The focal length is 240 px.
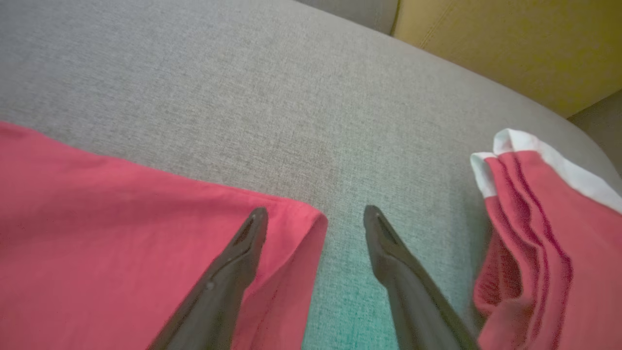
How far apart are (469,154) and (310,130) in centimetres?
12.1

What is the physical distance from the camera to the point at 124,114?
12.2 cm

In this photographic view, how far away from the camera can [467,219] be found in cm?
15.1

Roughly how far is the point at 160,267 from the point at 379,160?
128 millimetres

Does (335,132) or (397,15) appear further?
(397,15)

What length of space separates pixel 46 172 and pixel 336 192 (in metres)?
0.13

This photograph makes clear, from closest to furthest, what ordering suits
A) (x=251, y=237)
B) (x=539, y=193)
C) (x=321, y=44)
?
1. (x=251, y=237)
2. (x=539, y=193)
3. (x=321, y=44)

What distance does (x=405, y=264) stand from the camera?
75mm

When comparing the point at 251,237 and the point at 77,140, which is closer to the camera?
the point at 251,237

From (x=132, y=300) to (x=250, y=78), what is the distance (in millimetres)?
133

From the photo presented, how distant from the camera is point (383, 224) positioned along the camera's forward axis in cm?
9.2

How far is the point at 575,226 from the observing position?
0.10 m

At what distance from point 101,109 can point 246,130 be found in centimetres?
7.3

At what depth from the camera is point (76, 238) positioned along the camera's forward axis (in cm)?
9.5

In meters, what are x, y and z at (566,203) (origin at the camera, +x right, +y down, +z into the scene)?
(0.124, 0.004, 0.111)

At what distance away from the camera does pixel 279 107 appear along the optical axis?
147mm

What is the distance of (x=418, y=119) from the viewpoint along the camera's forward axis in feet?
0.58

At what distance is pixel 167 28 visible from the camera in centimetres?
15.3

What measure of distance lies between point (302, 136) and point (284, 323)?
99 millimetres

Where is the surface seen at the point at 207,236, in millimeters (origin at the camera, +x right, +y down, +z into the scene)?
(-47, 19, 109)

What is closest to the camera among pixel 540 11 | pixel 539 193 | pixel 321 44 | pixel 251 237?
pixel 251 237

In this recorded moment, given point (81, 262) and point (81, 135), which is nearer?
point (81, 262)

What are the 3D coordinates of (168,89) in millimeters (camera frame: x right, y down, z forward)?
(-81, -59, 133)
